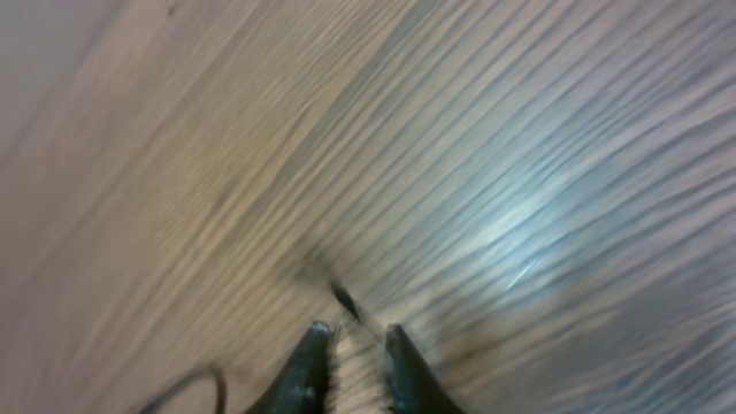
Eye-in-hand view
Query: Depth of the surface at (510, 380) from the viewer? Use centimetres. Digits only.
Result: 15.2
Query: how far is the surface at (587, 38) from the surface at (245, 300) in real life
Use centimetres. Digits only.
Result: 21.9
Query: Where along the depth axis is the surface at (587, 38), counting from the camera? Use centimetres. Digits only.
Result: 15.9
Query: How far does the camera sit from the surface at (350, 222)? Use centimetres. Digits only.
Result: 19.8
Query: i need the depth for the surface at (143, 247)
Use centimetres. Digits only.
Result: 27.4
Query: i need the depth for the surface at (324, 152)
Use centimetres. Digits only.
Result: 21.2
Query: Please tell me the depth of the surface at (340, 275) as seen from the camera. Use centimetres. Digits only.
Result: 19.5
